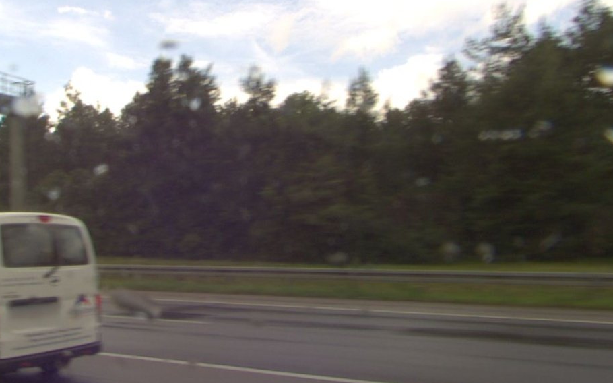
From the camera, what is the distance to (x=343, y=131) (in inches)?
1443

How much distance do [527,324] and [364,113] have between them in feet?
76.2

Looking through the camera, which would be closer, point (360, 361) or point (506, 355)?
point (360, 361)

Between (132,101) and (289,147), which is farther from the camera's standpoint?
(132,101)

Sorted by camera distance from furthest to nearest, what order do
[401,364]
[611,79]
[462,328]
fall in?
[611,79] → [462,328] → [401,364]

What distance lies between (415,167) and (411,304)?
23.9 meters

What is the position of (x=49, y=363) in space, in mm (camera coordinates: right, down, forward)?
(-2226, 1429, 5413)

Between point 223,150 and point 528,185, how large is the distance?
13.9 m

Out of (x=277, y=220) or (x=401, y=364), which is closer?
(x=401, y=364)

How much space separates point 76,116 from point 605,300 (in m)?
33.7

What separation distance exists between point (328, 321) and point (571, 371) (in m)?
5.56

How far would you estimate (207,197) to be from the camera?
3178 centimetres

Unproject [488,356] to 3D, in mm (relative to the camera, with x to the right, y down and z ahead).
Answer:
(2417, 2162, 9445)

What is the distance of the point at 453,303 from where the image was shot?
57.9 feet

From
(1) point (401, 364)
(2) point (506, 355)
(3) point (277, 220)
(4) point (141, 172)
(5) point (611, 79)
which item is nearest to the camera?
(1) point (401, 364)

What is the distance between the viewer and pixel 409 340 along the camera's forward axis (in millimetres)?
10879

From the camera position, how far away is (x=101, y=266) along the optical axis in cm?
699

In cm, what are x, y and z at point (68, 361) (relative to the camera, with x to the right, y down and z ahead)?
(-206, 141, 542)

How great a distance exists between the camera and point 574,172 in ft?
107

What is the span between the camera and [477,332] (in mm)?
11997

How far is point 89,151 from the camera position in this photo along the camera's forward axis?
4215 cm

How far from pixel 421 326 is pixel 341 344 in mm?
2842

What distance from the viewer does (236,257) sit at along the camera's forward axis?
30.3 m
